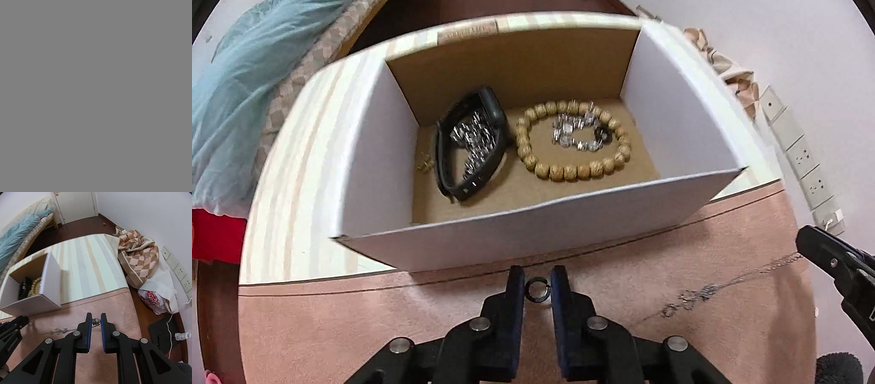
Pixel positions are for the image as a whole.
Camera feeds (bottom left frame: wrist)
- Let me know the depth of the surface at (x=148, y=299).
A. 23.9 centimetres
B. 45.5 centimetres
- B.
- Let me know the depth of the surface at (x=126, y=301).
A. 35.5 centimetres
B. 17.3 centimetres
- B.
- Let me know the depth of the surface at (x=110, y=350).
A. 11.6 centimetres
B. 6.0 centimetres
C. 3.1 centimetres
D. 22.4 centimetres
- B.
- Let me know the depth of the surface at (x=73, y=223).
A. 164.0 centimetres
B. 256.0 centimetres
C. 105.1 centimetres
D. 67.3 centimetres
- A.
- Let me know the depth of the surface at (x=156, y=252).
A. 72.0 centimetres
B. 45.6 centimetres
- B.
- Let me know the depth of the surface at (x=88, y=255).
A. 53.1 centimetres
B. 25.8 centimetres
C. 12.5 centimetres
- B.
